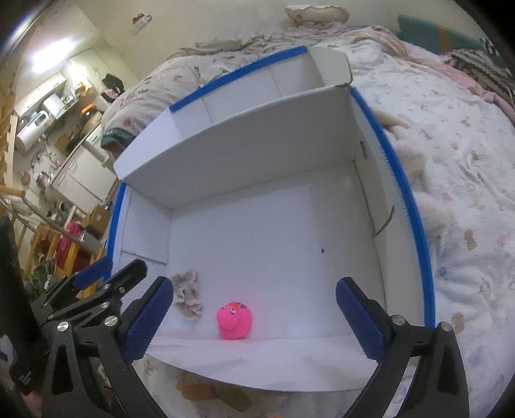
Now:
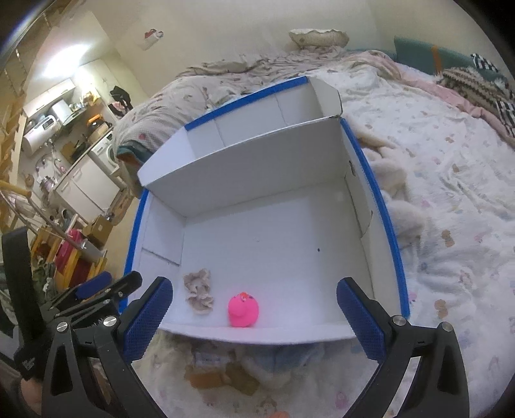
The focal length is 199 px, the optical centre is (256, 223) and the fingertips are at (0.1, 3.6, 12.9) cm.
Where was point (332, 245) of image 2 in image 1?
[339, 243]
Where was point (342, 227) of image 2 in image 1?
[351, 222]
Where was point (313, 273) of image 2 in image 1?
[316, 277]
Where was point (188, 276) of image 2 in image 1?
[175, 278]
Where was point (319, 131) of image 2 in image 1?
[323, 102]
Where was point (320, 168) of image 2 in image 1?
[324, 148]
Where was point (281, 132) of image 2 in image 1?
[277, 104]
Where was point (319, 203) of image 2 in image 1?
[323, 191]
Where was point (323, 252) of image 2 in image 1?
[327, 252]
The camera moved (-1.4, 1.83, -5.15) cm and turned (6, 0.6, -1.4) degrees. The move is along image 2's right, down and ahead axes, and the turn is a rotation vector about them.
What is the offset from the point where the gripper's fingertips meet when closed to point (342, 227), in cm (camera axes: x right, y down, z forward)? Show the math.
Same point in image 1: (351, 222)
Lens distortion: small
Corrected for the turn = (351, 222) rotated by (-6, -0.6, 1.4) degrees = (349, 245)
Shift in y = 245 - 227 = 18 px
Pixels from centre = 245 - 223 = 22 px
Depth = (focal length · move down - pixels from centre · move ahead) / shift = (199 · 1.83 - 22 · (-5.15)) / 18 = (364.17 - (-113.3)) / 18 = 477.47 / 18 = 26.5 cm
Right of the camera ≈ 12.4 cm
Down from the camera ≈ 0.7 cm
Offset = (right, down, depth) - fingertips = (12.4, 0.7, 26.5) - (0.1, 3.6, 12.9) = (12.3, -2.9, 13.6) cm
Would closing now pinch that exact spot? no
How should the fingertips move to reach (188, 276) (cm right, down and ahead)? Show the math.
Same point in image 1: (175, 278)
Lens distortion: small
Corrected for the turn = (175, 278) rotated by (-6, -0.6, 1.4) degrees = (168, 299)
Shift in y = 299 - 276 = 23 px
Pixels from centre = 299 - 223 = 76 px
Depth = (focal length · move down - pixels from centre · move ahead) / shift = (199 · 1.83 - 76 · (-5.15)) / 23 = (364.17 - (-391.4)) / 23 = 755.57 / 23 = 32.9 cm
Right of the camera ≈ -12.0 cm
Down from the camera ≈ 9.5 cm
Offset = (right, down, depth) - fingertips = (-12.0, 9.5, 32.9) - (0.1, 3.6, 12.9) = (-12.1, 5.9, 20.0) cm
Would closing now pinch that exact spot? no
